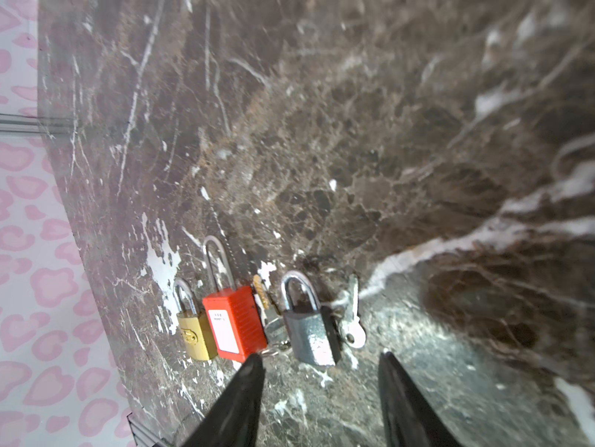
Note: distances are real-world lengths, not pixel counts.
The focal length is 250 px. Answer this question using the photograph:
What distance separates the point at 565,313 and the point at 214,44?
0.689ft

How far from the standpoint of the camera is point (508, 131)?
74 mm

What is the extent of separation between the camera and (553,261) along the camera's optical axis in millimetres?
72

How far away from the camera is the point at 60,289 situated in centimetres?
66.6

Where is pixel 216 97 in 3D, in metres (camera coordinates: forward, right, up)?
(0.170, -0.052, 0.077)

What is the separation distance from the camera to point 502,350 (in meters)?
0.086

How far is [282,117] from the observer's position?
0.445 feet

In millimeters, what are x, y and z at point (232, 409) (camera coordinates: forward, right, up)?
(73, -18, -50)

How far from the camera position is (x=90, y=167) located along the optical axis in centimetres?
41.8

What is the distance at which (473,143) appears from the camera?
81 mm

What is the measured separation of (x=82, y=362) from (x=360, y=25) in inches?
34.35

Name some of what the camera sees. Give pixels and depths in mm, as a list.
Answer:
- silver key (353,313): 129 mm

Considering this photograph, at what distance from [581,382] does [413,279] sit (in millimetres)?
58

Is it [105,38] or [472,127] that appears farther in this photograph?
[105,38]

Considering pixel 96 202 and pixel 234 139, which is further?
pixel 96 202

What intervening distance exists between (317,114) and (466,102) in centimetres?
6.3

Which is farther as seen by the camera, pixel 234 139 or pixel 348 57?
pixel 234 139

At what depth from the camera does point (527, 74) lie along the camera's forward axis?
0.225 feet
